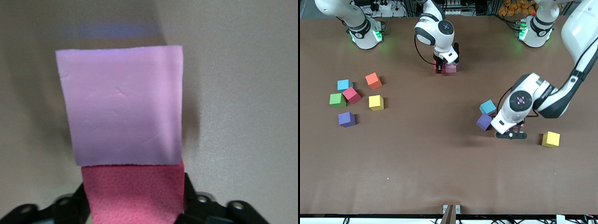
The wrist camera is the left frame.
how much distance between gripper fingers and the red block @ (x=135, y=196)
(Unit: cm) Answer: 5.9 cm, roughly.
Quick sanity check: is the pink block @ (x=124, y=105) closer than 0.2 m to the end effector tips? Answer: yes
